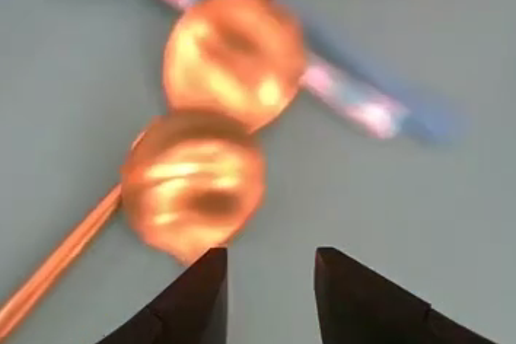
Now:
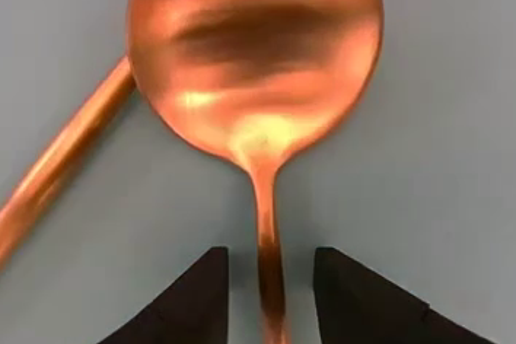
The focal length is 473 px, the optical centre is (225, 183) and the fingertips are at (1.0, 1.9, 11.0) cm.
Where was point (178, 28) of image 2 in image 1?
[155, 179]
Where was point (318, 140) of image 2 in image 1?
[227, 242]
